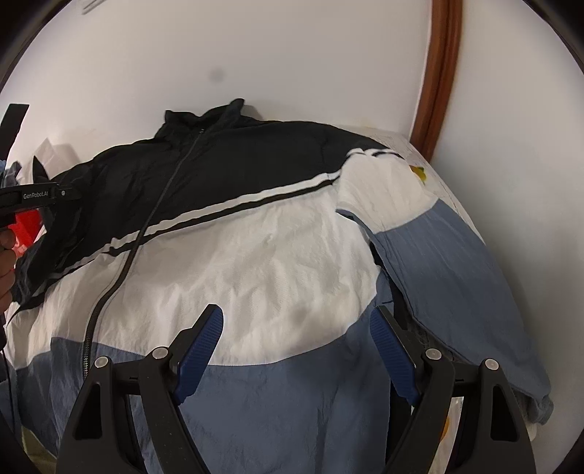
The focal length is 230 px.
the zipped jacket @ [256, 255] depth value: 22.5 centimeters
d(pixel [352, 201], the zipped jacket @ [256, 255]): 10.8 centimeters
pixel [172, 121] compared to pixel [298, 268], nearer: pixel [298, 268]
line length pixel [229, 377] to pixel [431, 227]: 28.3 centimeters
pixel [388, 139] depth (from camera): 42.0 centimeters
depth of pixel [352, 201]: 19.1 centimeters
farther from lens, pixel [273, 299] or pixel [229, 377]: pixel [273, 299]
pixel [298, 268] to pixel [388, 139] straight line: 38.2 centimeters
